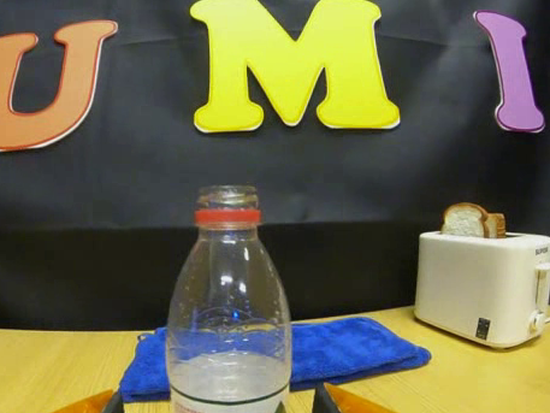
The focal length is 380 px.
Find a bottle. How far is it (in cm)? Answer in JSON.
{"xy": [230, 323], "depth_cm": 14.2}
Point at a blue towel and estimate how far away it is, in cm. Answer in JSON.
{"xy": [348, 349], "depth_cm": 37.8}
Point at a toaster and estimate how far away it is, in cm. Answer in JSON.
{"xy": [482, 283], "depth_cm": 39.7}
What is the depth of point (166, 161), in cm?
53.9
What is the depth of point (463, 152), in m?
0.544
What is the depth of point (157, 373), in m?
0.353
